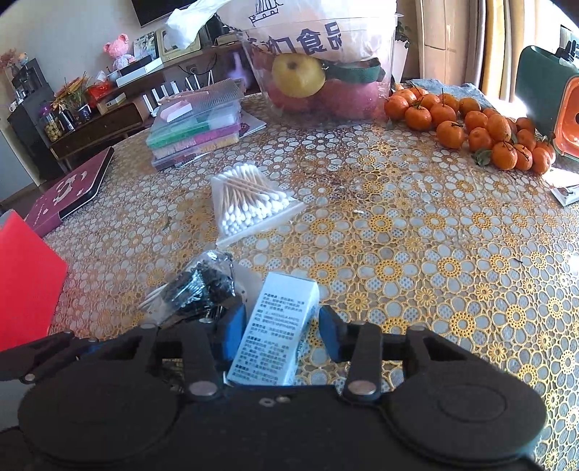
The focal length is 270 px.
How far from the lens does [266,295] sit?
0.157 metres

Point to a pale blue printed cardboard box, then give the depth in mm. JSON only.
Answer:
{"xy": [275, 333], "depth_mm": 141}

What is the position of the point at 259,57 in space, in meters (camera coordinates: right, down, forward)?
(-0.032, -0.253, 0.294)

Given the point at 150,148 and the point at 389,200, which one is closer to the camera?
the point at 389,200

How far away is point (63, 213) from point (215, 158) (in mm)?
284

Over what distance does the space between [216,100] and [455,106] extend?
342mm

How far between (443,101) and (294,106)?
0.699ft

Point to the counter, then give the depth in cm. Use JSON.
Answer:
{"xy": [416, 254], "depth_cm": 18.9}

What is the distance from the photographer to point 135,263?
0.241 meters

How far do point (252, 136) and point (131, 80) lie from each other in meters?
1.625

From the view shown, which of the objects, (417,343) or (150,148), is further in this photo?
(150,148)

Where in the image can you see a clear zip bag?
[250, 203]

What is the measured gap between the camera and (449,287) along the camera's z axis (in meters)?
0.166

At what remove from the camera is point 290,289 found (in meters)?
0.157

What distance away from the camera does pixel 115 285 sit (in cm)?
22.9

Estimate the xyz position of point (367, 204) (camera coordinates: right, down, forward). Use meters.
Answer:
(0.074, -0.038, 0.229)

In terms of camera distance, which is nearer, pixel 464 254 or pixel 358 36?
pixel 464 254

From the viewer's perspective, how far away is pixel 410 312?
163 mm

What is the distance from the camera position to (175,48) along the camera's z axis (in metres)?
1.334

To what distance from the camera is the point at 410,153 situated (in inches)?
10.43
